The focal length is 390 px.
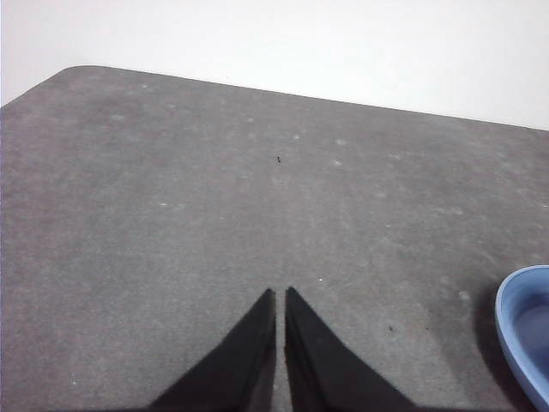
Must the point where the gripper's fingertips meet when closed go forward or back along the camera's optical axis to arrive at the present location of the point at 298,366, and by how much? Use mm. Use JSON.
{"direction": "back", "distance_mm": 32}

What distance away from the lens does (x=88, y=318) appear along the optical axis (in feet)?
0.809

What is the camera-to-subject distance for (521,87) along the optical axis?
725 millimetres

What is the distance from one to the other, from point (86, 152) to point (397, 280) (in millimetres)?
341

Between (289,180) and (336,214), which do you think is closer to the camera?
(336,214)

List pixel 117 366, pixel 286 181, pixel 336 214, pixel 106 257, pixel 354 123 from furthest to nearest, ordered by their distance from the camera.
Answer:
pixel 354 123 > pixel 286 181 > pixel 336 214 > pixel 106 257 > pixel 117 366

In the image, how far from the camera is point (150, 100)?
573mm

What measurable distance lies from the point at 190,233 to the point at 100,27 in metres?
0.488

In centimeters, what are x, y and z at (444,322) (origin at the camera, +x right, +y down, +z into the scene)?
(12.3, 8.7, 29.3)

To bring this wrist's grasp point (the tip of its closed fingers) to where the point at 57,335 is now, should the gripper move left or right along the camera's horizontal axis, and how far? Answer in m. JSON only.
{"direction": "left", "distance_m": 0.134}

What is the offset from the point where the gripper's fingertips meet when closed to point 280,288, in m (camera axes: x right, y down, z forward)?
(-0.001, 0.033, 0.171)

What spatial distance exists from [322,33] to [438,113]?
0.276 meters

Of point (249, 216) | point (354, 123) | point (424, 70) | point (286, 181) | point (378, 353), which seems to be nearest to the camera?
point (378, 353)

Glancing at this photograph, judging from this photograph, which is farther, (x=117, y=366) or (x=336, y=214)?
(x=336, y=214)

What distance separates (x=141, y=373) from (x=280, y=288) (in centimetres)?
11.1

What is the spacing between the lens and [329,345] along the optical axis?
0.086m

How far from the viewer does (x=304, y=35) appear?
0.657m

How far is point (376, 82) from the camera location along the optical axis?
0.708 metres

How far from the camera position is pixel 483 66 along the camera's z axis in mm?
701

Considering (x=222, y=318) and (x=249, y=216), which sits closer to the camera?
(x=222, y=318)

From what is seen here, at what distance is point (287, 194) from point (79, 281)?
215 mm

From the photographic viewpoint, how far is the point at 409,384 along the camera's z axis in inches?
9.57

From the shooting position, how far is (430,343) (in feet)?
0.897

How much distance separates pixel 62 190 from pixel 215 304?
191 millimetres

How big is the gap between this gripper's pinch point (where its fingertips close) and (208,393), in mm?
55

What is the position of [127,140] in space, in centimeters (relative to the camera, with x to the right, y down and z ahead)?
(-17.9, -7.7, 45.7)

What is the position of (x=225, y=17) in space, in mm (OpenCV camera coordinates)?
(-90, -307, 635)
